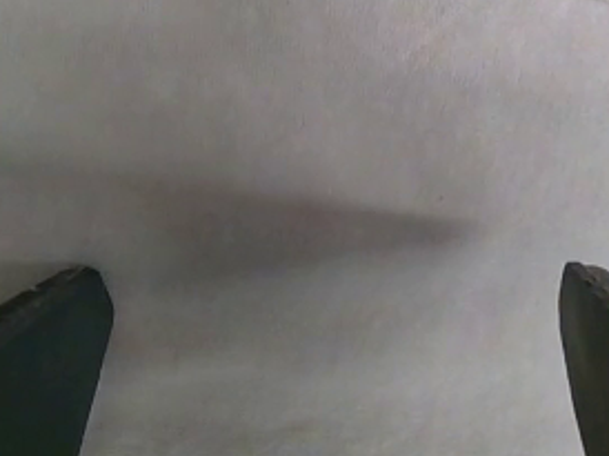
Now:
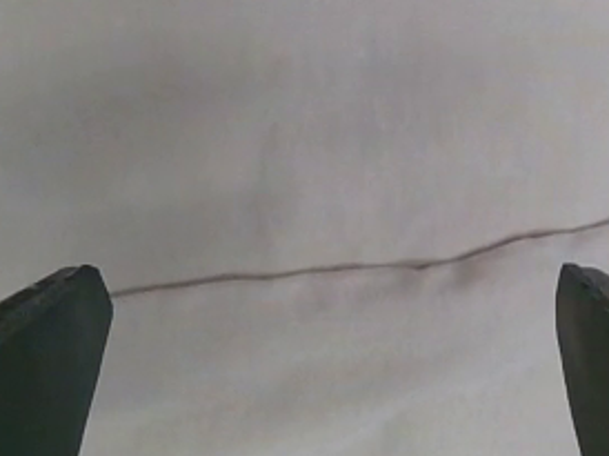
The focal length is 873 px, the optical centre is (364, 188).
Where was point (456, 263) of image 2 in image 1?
out of view
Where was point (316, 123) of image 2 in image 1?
out of view
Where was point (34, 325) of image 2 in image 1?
on the gripper
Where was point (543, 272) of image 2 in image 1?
out of view
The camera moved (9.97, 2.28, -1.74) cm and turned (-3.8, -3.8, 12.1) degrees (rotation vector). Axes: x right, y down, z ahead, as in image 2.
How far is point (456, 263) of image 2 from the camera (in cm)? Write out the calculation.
In image 1: out of view, so can't triangulate
Estimated depth ~ 23.6 cm
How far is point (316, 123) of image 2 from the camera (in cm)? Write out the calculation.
In image 1: out of view, so can't triangulate
Estimated depth ~ 21.3 cm
